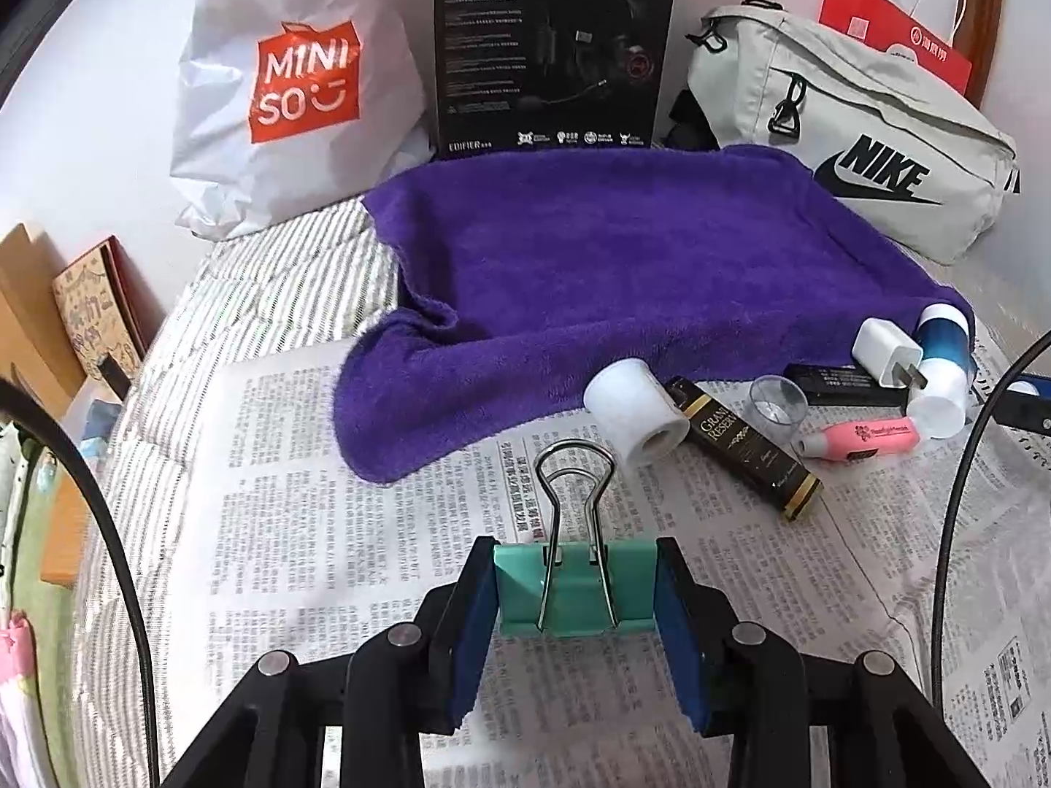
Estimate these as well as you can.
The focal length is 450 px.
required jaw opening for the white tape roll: 2.8 cm
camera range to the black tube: 17.0 cm
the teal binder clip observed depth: 10.6 cm
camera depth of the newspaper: 16.5 cm
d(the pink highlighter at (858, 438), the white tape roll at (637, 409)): 10.6 cm
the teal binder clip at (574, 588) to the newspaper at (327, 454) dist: 12.2 cm
